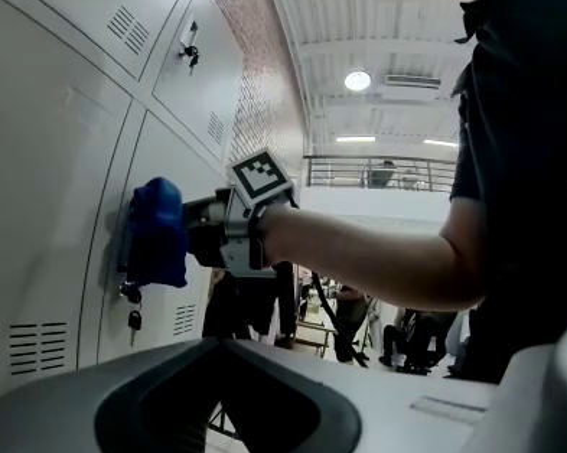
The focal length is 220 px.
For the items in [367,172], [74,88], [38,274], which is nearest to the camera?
[38,274]

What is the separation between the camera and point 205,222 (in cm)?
26.5

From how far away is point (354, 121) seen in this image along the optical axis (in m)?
4.934

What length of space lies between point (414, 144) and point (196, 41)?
230.63 inches

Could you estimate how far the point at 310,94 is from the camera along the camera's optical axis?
14.846 ft

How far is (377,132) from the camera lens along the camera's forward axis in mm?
5050

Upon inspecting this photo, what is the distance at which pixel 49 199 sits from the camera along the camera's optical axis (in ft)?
0.452

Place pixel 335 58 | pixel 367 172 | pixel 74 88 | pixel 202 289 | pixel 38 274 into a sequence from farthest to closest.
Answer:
pixel 367 172
pixel 335 58
pixel 202 289
pixel 74 88
pixel 38 274

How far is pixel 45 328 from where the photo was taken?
4.96 inches

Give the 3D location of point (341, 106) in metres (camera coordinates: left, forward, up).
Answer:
(-1.378, 4.674, 2.645)

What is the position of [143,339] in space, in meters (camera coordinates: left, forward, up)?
(0.220, 0.281, -0.191)

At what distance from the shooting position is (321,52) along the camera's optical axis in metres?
3.757

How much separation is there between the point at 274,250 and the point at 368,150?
5634 mm

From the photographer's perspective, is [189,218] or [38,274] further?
[189,218]

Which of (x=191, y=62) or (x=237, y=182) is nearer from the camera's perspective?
(x=237, y=182)

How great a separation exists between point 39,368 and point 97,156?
0.262 metres

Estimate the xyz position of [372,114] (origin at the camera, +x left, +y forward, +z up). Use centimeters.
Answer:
(-210.7, 474.8, 248.2)

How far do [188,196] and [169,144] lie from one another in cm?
10.7

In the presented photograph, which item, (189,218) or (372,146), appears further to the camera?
(372,146)

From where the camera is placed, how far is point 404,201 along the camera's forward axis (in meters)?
4.535

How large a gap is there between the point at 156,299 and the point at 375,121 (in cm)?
571.1

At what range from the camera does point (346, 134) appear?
5.231 meters

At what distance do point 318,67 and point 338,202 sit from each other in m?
2.805
